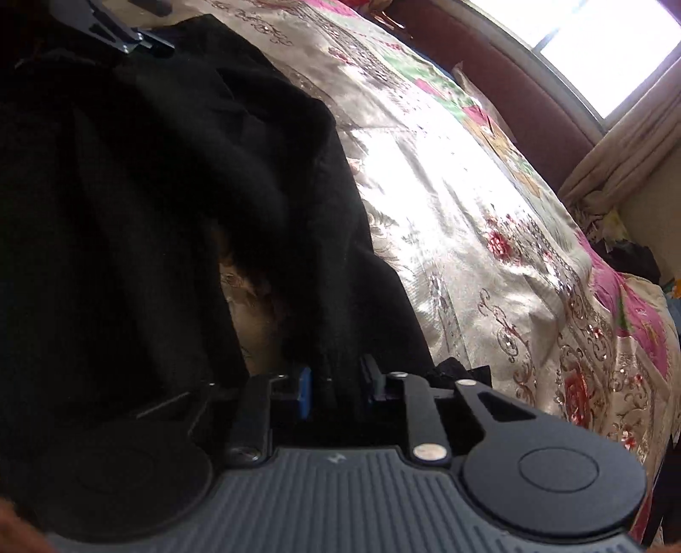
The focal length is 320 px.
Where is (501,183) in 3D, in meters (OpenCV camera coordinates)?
(0.311, -0.195, 0.522)

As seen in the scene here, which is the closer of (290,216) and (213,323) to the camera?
(213,323)

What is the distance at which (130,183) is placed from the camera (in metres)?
0.161

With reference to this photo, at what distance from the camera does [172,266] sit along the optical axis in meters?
0.160

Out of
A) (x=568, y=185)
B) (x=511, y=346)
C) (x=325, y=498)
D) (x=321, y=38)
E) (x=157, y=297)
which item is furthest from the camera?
(x=568, y=185)

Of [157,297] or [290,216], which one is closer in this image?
[157,297]

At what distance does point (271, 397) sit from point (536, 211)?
2.204ft

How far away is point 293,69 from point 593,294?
67.6 cm

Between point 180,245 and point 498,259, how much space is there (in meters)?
0.371

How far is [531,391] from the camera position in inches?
11.51

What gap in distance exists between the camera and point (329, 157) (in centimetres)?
24.4

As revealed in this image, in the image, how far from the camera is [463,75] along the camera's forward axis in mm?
1426

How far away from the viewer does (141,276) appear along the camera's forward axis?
141 millimetres

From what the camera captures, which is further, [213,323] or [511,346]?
[511,346]

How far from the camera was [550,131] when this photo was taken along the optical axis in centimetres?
135.5

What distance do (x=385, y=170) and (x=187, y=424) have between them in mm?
326

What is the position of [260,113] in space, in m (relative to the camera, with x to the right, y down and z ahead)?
(-0.073, -0.164, 0.263)

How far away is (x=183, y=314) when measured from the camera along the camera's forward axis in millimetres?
154

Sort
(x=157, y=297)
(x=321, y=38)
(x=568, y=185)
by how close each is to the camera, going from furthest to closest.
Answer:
1. (x=568, y=185)
2. (x=321, y=38)
3. (x=157, y=297)

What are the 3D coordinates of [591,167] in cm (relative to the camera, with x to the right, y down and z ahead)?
(144.0, -67.2, 126.7)

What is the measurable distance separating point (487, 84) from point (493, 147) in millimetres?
1281

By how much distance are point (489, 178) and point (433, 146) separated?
0.470 feet

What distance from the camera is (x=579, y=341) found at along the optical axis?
396mm
